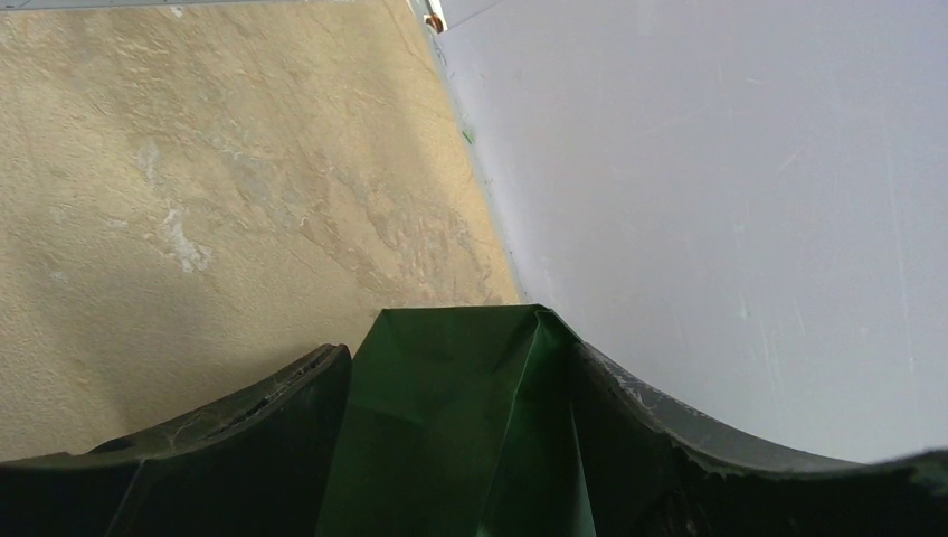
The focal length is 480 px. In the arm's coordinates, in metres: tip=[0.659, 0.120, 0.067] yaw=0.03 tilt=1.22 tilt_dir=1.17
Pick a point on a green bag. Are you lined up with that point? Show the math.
Green bag: pixel (495, 420)
Going straight down, the gripper lands at: (456, 351)
Error right in the image ≈ -0.006 m, after correcting for the viewing angle (in raw pixels, the point is right of the landing spot)
Error up in the image ≈ -0.018 m
Image right, in the arm's axes = (cos(yaw), sin(yaw)) = (cos(0.03), sin(0.03)) = (1.000, 0.030)
Image up, in the arm's axes = (-sin(yaw), cos(yaw)) = (-0.030, 1.000)
Move = error right · image right + error up · image up = -0.006 · (1.000, 0.030) + (-0.018) · (-0.030, 1.000) = (-0.005, -0.018) m
Goal = tip + move = (0.659, 0.120) + (-0.005, -0.018) = (0.654, 0.102) m
Length of the move = √((-0.005)² + (-0.018)²) = 0.019 m
Lined up (within 0.02 m)? 0.019 < 0.02, so yes
